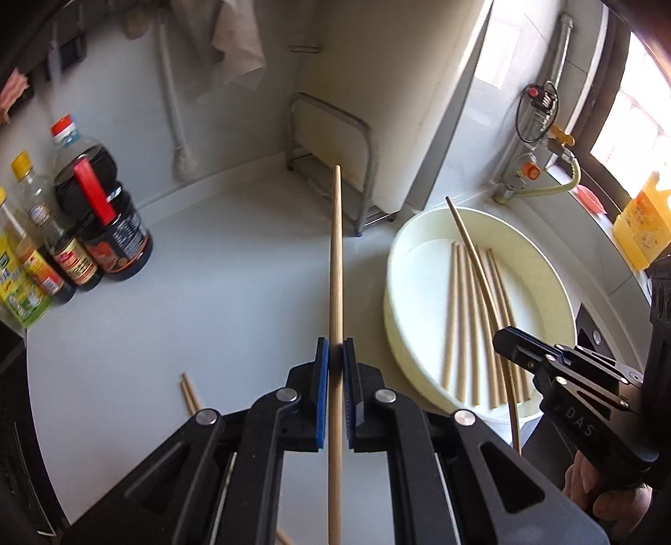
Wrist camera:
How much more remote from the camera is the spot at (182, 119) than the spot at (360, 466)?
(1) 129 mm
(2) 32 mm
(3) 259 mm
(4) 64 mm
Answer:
4
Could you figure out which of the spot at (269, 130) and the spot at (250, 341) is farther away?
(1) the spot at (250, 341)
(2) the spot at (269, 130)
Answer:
2
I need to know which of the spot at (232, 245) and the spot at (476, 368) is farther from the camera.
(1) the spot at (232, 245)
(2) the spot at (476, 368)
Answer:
1
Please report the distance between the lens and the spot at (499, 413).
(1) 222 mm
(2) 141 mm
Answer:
1
